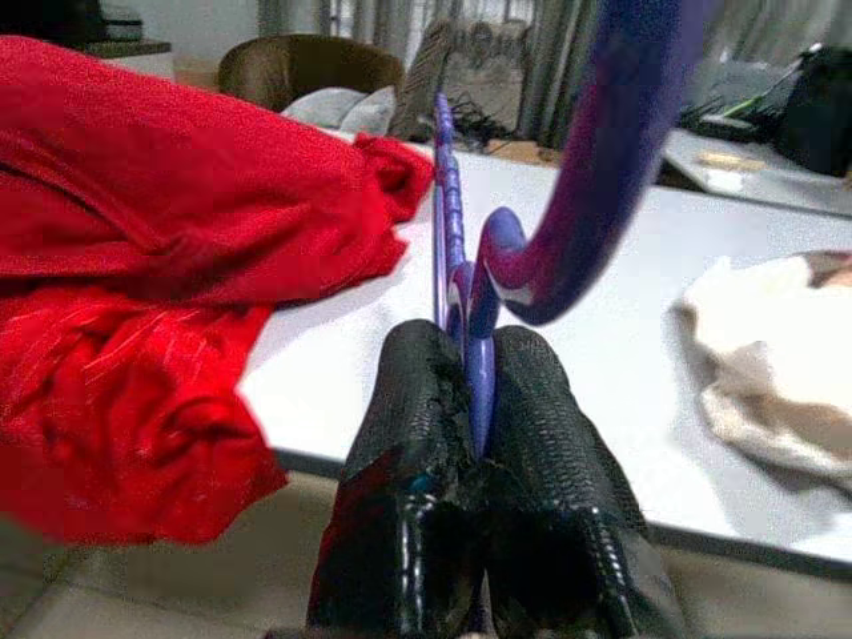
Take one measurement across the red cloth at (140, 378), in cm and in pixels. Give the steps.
Physical span ≈ 29.0 cm
Edge pixels: (94, 543), (219, 96)
Span in pixels = √((219 − 94)² + (543 − 96)²) = 464 px
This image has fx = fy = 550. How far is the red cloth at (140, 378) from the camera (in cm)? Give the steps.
Depth = focal length × physical span ÷ span in pixels = 550 × 29.0 ÷ 464 = 34.4 cm
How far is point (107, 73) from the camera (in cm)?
34.6
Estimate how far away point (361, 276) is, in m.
0.432
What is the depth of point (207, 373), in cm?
26.7
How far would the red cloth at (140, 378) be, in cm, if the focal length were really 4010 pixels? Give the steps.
Depth = focal length × physical span ÷ span in pixels = 4010 × 29.0 ÷ 464 = 250.6 cm
